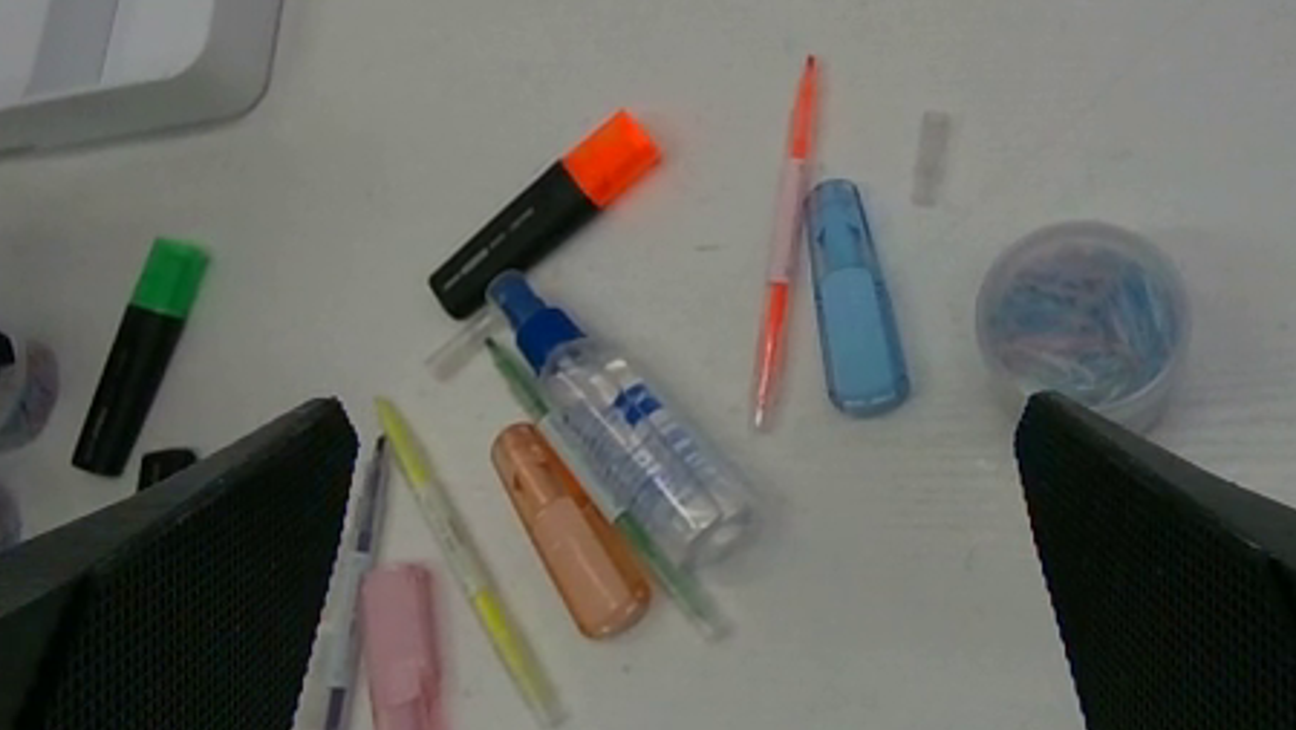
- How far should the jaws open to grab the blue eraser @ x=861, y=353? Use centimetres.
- Around 2.5 cm
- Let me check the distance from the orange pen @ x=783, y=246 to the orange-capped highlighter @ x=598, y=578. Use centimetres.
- Around 13.4 cm
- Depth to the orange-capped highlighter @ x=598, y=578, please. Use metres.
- Around 0.387 m
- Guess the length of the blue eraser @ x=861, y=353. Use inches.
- Around 3.4 in
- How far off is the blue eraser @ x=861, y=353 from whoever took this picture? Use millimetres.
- Around 383 mm
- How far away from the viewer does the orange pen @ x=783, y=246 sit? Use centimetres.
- Around 41.5 cm
